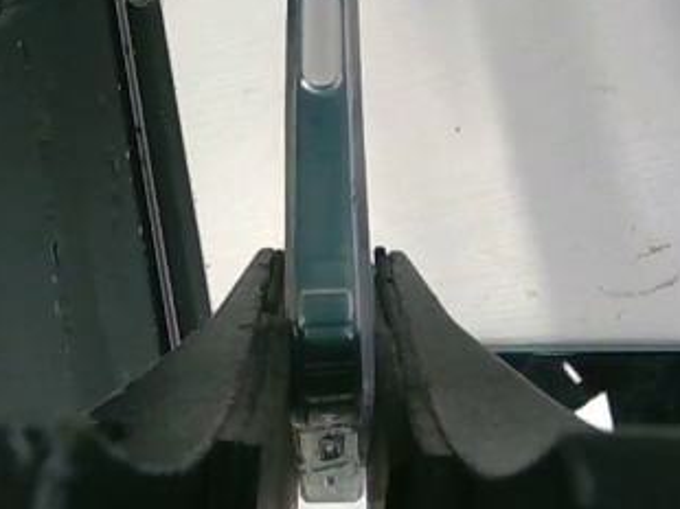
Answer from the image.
The extra depth of the spot at pixel (14, 246) over the spot at pixel (584, 398) is 4.7 in.
The spot at pixel (130, 20) lies at roughly 19.2 in from the camera.
Out of the spot at pixel (604, 279) and the spot at pixel (16, 295), the one further from the camera is the spot at pixel (16, 295).
